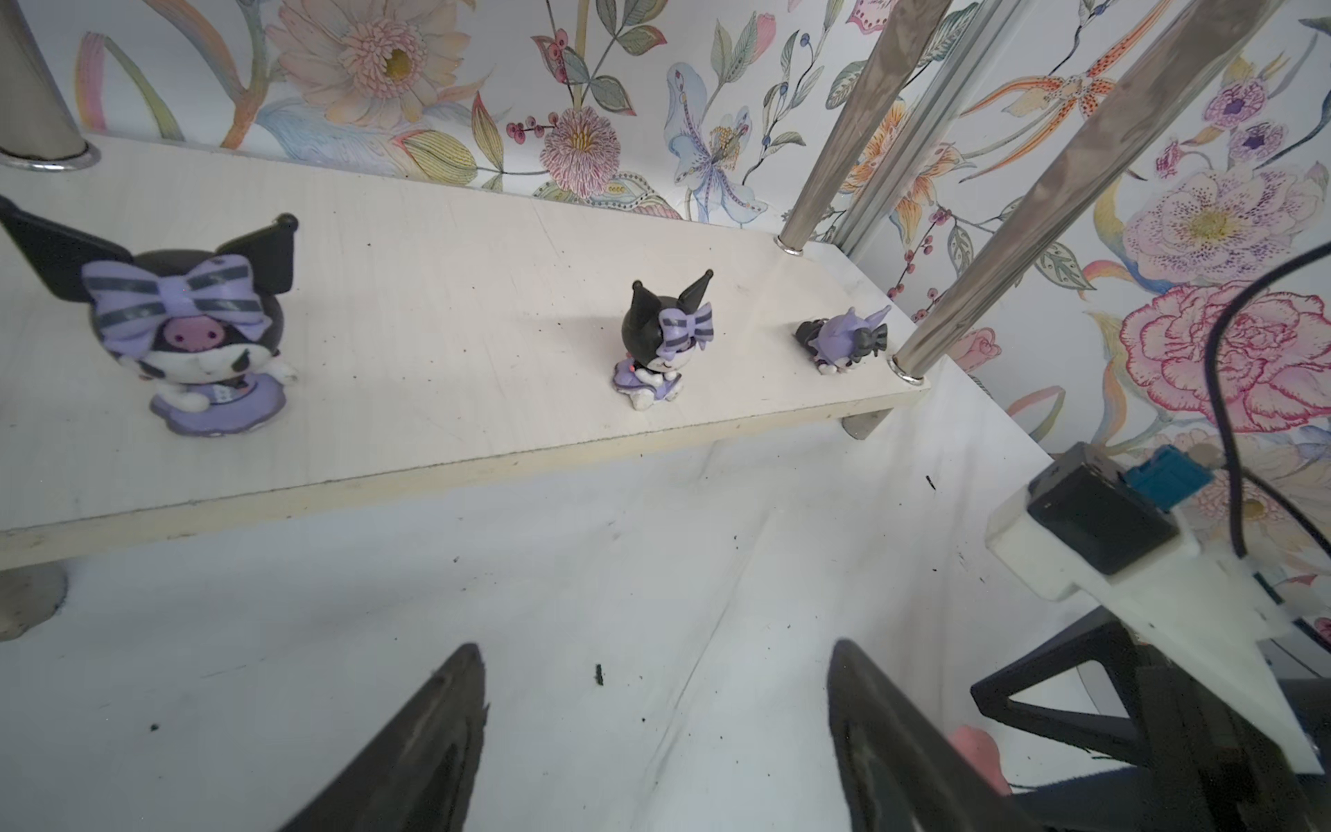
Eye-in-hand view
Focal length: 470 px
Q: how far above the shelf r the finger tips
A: The drop is 2.2 inches.
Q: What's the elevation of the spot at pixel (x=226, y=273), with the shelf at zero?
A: It's 2.3 inches up.
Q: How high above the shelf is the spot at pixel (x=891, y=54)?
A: Its height is 5.9 inches.
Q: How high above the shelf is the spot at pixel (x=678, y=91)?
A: Its height is 1.7 inches.
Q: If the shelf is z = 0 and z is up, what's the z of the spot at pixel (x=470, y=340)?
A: It's 0.0 inches up.
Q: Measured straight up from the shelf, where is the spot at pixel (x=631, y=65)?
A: Its height is 2.0 inches.
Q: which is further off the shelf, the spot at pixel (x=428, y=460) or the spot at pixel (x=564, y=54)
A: It's the spot at pixel (x=564, y=54).
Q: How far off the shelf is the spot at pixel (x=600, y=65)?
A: Its height is 1.7 inches.
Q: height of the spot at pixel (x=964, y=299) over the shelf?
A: It's 2.5 inches up.
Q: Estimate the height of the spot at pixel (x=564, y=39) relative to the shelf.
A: It's 2.1 inches up.
